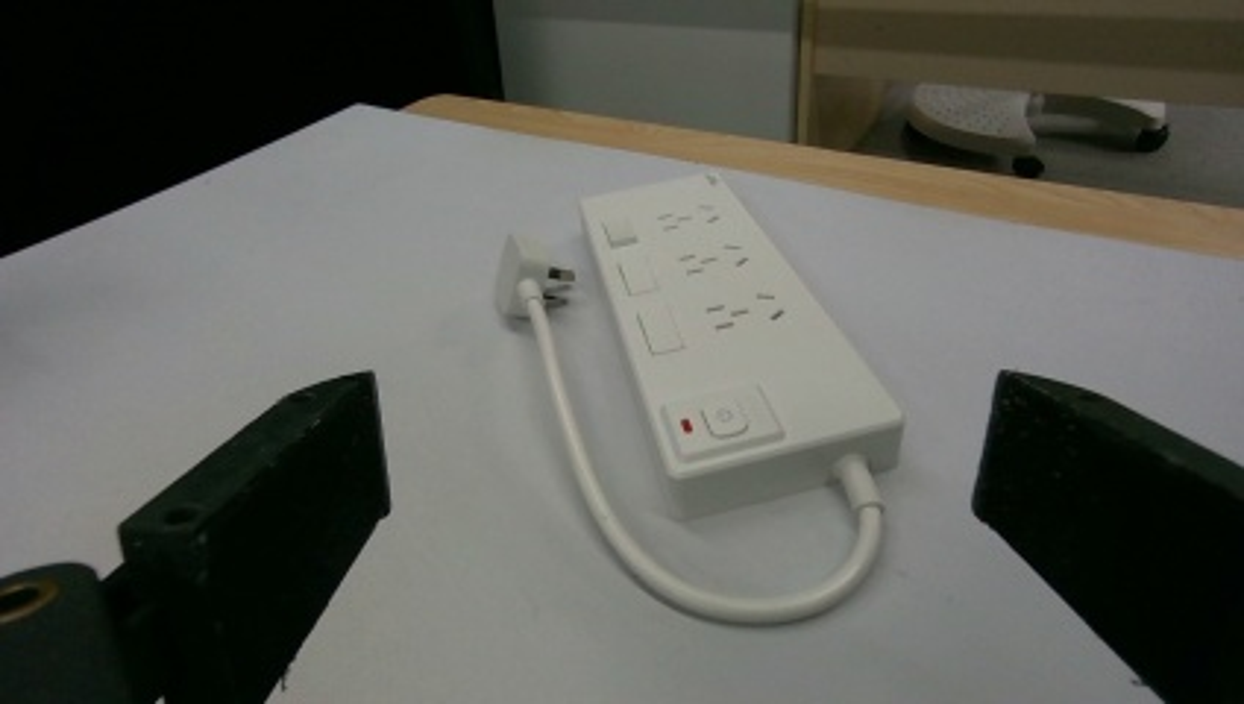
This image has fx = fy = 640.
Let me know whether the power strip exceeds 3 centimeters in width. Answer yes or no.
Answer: yes
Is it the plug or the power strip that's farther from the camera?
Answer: the plug
